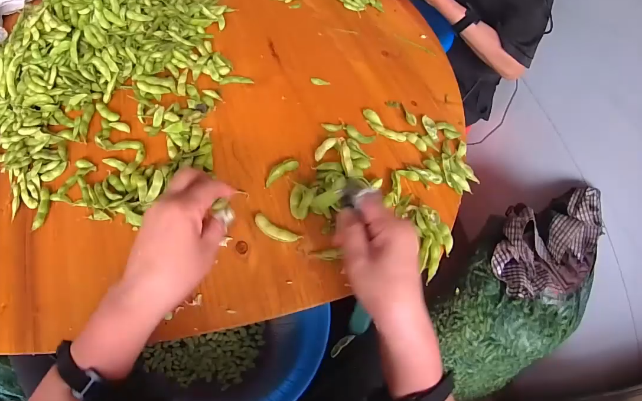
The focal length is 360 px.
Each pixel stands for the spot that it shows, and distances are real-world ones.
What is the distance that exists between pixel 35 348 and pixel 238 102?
1.341 ft

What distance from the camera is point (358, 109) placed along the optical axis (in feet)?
1.660

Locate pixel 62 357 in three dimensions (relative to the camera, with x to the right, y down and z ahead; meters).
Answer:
(-0.212, 0.146, 0.235)

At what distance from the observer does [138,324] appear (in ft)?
0.828

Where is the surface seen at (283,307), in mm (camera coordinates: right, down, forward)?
(-35, 112, 369)

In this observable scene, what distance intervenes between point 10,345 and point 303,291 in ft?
1.110

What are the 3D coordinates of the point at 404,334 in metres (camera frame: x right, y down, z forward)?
(0.075, 0.113, 0.289)

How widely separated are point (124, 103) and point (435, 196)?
442mm

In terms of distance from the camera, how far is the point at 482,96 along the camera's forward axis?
86.7 centimetres

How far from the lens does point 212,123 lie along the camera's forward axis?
1.477ft

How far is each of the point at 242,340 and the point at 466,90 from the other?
770 millimetres

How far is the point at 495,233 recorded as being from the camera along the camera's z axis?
85.6 centimetres

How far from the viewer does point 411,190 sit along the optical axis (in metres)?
0.465

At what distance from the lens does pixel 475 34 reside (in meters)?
0.670

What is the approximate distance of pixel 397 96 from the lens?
0.540 m

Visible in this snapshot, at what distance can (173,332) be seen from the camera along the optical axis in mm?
331
